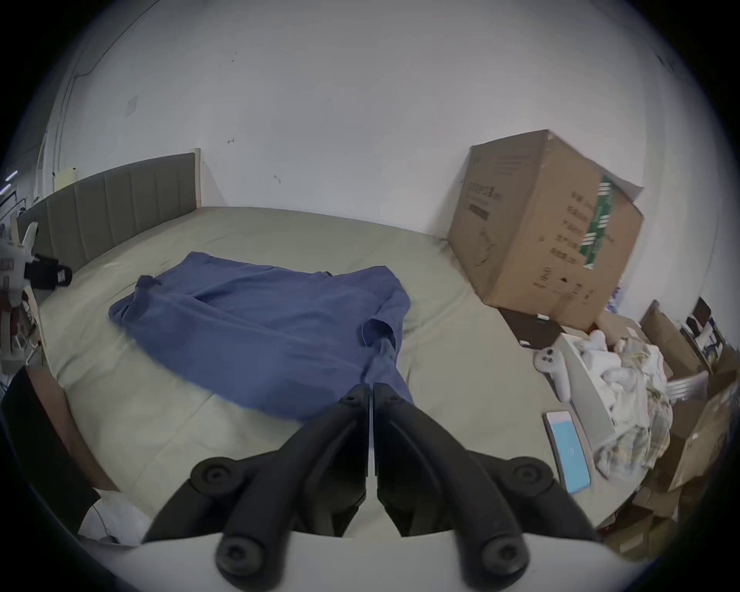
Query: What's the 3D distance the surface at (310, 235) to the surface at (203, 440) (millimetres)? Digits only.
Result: 717
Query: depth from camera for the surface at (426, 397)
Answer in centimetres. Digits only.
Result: 29.3
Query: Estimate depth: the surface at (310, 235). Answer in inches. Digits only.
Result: 30.2
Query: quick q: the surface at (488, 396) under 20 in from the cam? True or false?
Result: True
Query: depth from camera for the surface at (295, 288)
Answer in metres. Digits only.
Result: 0.442
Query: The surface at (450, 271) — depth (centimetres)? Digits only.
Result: 71.6
